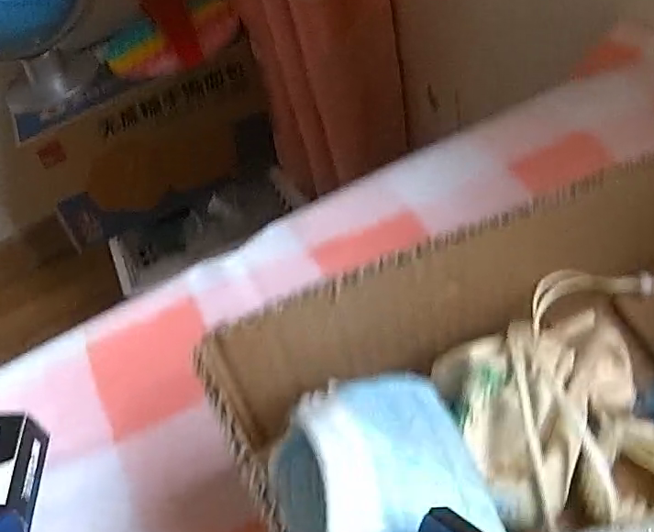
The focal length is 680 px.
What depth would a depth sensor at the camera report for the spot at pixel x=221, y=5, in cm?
92 cm
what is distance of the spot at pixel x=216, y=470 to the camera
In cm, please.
25 cm
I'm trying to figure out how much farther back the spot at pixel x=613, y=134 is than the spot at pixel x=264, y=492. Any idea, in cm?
18 cm
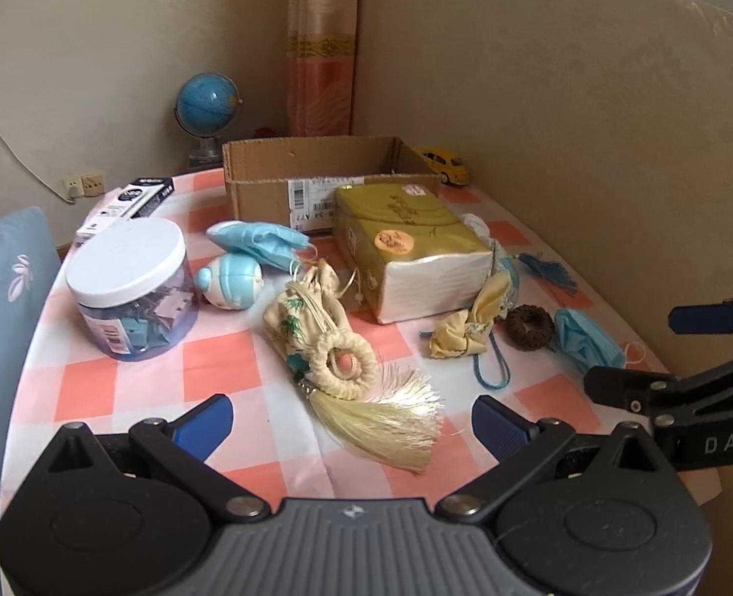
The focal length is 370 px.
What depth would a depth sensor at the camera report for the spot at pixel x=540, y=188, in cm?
43 cm
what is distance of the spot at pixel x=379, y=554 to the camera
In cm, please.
5 cm
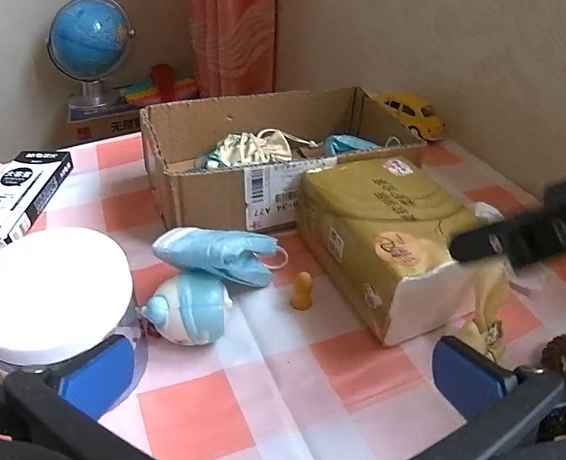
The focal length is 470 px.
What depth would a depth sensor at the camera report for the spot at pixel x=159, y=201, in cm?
39 cm
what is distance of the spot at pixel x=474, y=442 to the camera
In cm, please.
6 cm
